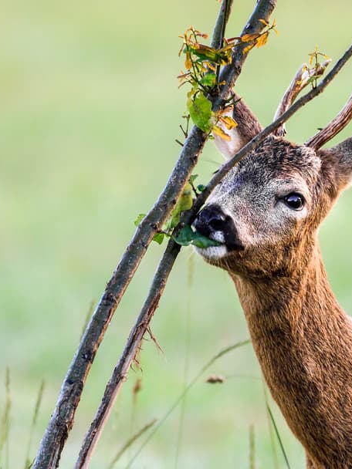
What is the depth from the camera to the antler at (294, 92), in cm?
900.8
